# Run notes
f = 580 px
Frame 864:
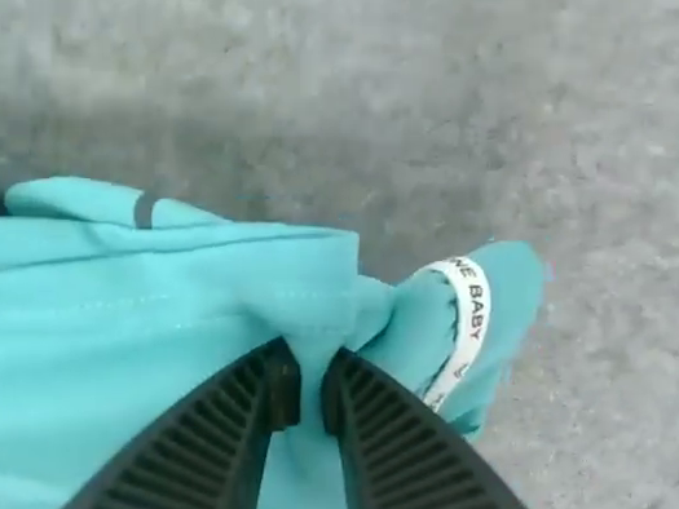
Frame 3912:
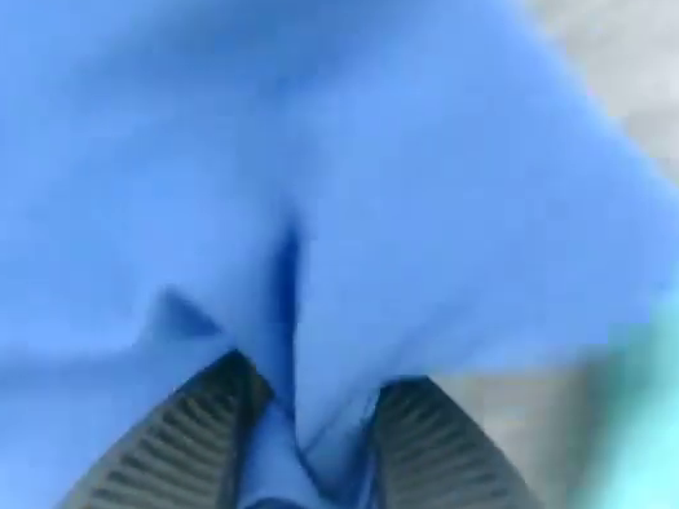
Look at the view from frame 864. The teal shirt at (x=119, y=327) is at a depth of 134 millimetres.
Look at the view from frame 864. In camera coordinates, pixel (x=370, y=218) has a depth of 236 millimetres.
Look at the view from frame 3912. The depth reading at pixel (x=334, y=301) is 117 millimetres.
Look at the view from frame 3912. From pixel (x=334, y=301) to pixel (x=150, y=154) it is 51 millimetres.
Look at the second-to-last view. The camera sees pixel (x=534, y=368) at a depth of 250 millimetres.
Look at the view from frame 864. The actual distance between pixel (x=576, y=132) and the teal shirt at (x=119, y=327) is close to 211 millimetres.
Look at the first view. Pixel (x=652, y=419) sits 261 millimetres from the camera.
